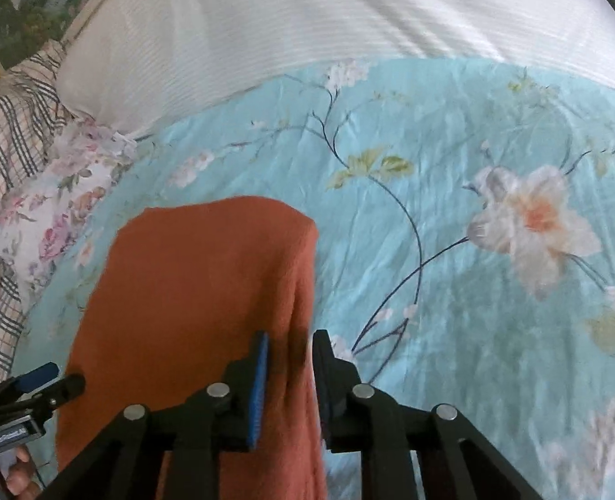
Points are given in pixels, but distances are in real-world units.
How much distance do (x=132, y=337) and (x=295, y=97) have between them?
32.3 centimetres

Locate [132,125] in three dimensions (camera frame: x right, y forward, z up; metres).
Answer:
(-0.372, 0.466, 0.279)

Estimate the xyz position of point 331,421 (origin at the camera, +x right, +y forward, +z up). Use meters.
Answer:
(0.008, 0.070, -0.050)

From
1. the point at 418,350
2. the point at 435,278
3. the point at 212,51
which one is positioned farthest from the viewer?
the point at 212,51

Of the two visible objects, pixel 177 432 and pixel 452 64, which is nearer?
pixel 177 432

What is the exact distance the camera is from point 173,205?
295 millimetres

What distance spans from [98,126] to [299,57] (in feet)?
1.690

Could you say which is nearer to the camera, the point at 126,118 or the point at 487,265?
the point at 487,265

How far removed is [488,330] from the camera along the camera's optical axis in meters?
0.123

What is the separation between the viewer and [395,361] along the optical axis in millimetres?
137

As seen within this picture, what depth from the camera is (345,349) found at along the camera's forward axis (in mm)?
150

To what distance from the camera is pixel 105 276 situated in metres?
0.213

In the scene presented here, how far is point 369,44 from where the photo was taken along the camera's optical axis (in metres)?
0.288

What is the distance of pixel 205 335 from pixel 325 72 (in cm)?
35.1

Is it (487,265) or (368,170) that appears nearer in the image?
(487,265)

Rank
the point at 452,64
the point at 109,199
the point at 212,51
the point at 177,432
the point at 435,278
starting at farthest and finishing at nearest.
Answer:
the point at 109,199 > the point at 212,51 > the point at 452,64 > the point at 435,278 > the point at 177,432

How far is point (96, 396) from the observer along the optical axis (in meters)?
0.137

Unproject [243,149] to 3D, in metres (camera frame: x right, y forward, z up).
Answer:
(-0.072, 0.300, 0.117)

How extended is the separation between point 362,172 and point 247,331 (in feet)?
0.520

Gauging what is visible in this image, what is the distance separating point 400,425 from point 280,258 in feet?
0.364

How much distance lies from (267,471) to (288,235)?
0.417 feet

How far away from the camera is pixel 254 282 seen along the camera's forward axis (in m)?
0.153

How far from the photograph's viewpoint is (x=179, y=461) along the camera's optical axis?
0.146 ft
